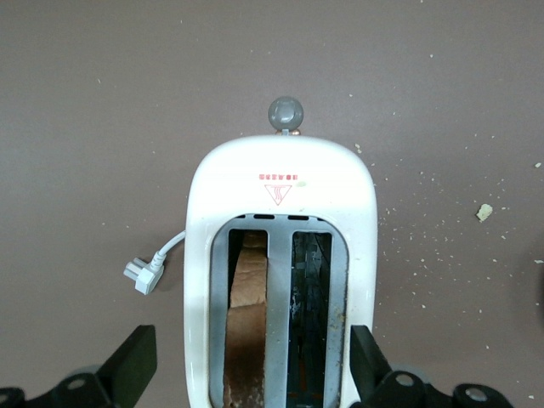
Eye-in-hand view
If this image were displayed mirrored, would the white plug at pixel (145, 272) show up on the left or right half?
right
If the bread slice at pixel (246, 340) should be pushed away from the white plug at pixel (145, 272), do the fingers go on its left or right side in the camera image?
left
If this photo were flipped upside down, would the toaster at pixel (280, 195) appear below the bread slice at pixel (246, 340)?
yes
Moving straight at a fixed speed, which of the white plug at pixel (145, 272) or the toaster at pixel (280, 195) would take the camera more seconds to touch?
the white plug
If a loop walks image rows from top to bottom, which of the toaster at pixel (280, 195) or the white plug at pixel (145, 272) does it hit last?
the white plug
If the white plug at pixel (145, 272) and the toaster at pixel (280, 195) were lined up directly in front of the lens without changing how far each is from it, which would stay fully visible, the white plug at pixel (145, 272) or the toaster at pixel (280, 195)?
the toaster
